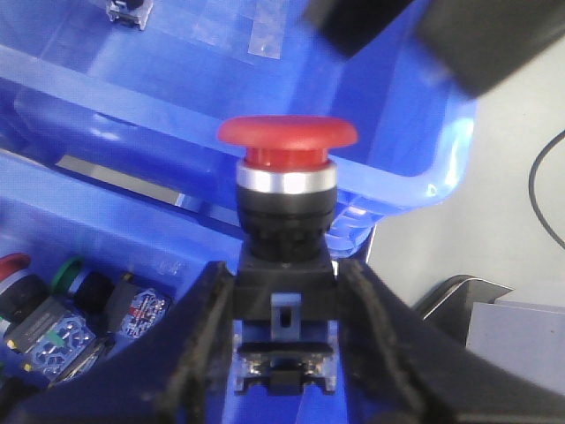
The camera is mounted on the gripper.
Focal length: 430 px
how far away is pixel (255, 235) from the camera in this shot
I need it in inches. 4.6 in.
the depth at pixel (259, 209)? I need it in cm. 11.3 cm.
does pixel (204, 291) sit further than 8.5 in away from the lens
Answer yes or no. No.
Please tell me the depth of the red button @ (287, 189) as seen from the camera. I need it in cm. 11.0 cm.
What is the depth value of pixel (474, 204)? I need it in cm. 112.8 cm.
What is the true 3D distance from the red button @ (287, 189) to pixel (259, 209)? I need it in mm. 9 mm.
